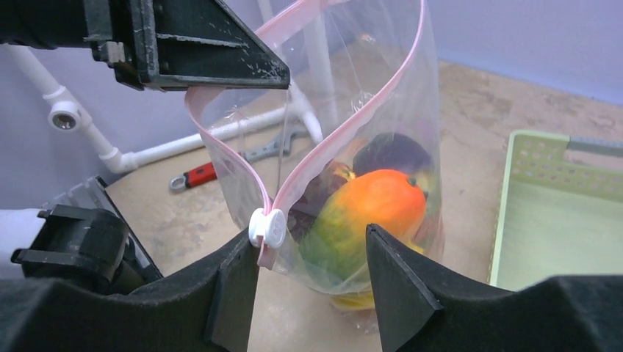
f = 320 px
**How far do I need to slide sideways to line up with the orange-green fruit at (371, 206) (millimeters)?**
37 millimeters right, approximately.

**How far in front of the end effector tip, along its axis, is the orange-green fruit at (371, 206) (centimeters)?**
Approximately 4.9 centimeters.

